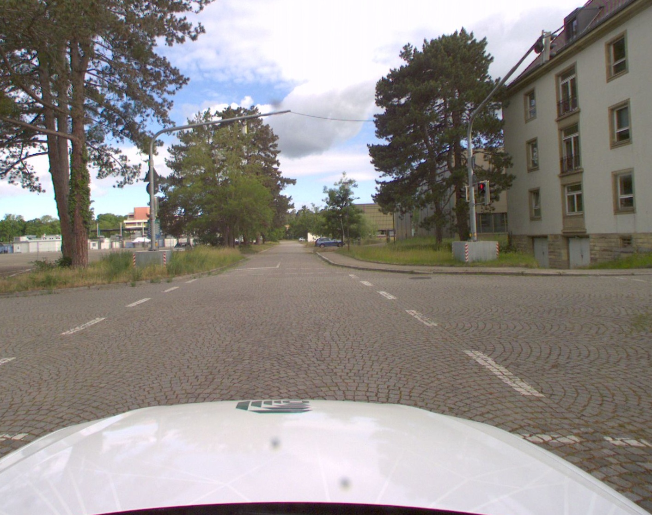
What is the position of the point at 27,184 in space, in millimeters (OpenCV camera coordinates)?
(-16652, -3964, 22676)

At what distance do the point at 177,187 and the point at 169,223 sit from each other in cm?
836

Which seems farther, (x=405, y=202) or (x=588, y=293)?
(x=405, y=202)

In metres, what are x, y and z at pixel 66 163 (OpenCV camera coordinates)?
(-12.40, -4.40, 19.61)

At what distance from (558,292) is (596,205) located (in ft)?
62.6

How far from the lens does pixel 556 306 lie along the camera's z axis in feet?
30.9

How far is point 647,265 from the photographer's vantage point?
19436 millimetres

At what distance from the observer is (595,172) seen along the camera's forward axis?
27.2m

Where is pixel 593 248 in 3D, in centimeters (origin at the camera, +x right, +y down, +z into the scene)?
(1494, -62, 2805)

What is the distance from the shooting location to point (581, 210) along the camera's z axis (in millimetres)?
31062

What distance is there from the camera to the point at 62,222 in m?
18.9

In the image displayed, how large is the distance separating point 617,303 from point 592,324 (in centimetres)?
250

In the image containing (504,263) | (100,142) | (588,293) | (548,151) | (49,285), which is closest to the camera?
(588,293)

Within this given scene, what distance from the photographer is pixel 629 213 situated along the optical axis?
2501 centimetres

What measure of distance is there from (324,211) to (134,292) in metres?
34.7

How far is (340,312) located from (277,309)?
51.2 inches

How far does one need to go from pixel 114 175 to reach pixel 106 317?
741 inches

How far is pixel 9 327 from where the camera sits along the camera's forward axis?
7.99 metres

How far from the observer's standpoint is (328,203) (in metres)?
47.2

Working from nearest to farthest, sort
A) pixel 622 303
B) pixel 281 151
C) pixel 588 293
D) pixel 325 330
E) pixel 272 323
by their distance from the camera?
pixel 325 330 → pixel 272 323 → pixel 622 303 → pixel 588 293 → pixel 281 151

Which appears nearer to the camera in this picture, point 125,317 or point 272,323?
point 272,323

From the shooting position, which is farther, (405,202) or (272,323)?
(405,202)

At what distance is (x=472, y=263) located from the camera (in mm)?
19869
